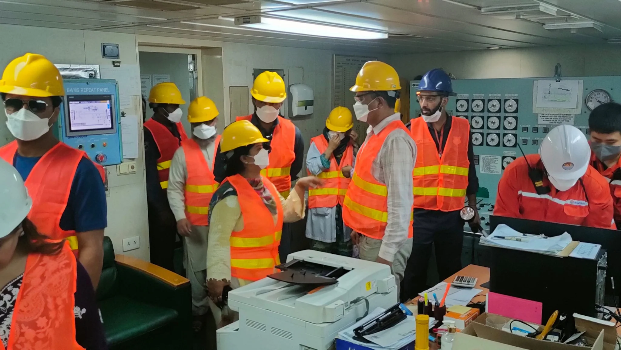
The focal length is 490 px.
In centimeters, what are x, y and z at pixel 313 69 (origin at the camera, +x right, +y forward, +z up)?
(3, 488, 105)

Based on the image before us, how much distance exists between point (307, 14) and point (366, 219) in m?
1.10

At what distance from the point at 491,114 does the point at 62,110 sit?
11.6 feet

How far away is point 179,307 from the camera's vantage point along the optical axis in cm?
293

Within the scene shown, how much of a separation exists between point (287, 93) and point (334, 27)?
5.16 ft

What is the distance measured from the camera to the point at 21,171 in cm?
212

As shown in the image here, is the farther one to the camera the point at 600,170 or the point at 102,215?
the point at 600,170

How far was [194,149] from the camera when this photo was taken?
11.2 ft

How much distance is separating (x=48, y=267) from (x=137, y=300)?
1794 millimetres

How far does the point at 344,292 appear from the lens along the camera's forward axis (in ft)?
5.54

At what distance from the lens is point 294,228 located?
15.2 ft

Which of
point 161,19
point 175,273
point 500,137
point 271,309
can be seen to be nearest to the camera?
point 271,309

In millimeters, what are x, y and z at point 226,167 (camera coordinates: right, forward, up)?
(-425, 2467, 36)

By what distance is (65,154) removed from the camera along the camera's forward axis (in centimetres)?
214

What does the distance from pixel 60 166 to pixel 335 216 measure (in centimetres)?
235

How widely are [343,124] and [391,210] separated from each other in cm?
180

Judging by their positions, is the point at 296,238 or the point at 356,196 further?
the point at 296,238

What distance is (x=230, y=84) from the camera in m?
4.05

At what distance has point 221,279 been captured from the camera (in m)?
2.28

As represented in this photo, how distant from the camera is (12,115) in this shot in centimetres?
204

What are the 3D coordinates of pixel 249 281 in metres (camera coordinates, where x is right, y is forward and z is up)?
(-0.30, 2.42, -0.53)

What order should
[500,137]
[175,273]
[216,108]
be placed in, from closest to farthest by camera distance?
1. [175,273]
2. [216,108]
3. [500,137]

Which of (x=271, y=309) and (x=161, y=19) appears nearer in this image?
(x=271, y=309)
